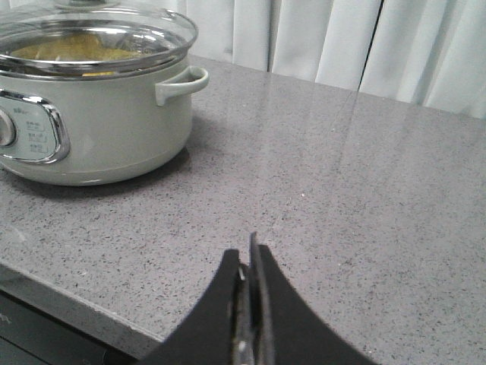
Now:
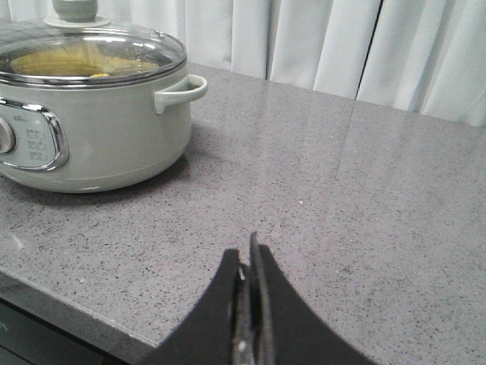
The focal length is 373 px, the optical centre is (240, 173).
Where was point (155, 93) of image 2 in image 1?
[156, 85]
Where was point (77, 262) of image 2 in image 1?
[78, 255]
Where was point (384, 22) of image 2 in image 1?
[387, 13]
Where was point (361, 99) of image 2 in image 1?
[363, 92]
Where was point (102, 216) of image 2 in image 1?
[103, 209]
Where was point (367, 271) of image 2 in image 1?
[370, 263]
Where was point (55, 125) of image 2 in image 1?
[55, 118]
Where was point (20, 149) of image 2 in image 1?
[21, 142]
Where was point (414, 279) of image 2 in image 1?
[417, 272]
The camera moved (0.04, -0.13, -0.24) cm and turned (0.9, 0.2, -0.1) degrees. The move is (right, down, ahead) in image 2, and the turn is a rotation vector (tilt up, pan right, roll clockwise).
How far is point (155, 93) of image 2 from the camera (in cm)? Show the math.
In image 1: (156, 85)
Lens distortion: small
With the camera's turn undone = (156, 85) rotated by (-0.9, -0.2, 0.1) degrees = (155, 91)
Parallax in y = 91 - 93 = -2 px, too small to triangulate
Estimated depth ≈ 38.7 cm
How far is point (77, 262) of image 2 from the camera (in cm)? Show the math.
In image 1: (78, 255)
Lens distortion: small
With the camera's turn undone = (78, 255) rotated by (-0.9, -0.2, 0.1) degrees = (76, 261)
Parallax in x = 76 - 77 = -1 px, too small to triangulate
Estimated depth ≈ 34.6 cm
